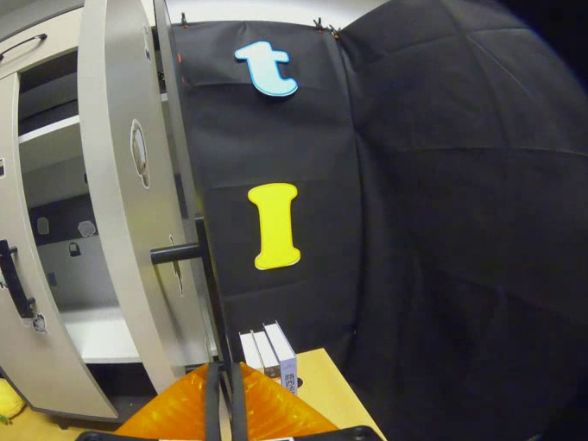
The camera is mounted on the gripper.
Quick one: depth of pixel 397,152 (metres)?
about 0.747 metres
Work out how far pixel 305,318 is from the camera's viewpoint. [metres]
about 0.871 metres
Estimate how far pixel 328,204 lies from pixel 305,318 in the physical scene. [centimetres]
about 42.1 centimetres
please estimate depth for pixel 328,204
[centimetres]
about 82.3 centimetres
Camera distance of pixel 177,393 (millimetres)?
about 88 millimetres
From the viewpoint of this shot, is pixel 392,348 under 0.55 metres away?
nope
